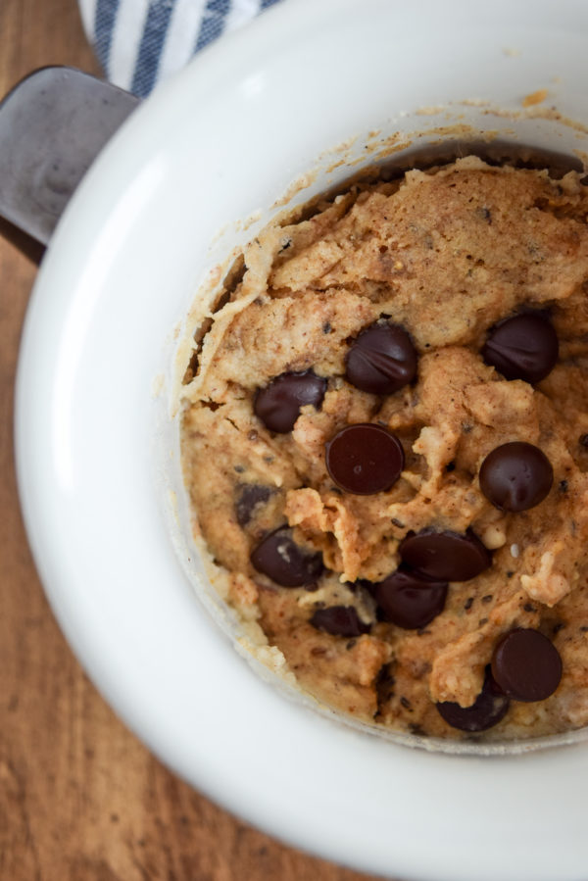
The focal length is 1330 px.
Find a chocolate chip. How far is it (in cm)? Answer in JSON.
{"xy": [445, 555], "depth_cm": 17.0}
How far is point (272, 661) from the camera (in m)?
0.168
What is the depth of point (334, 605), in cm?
17.6
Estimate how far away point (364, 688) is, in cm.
17.3
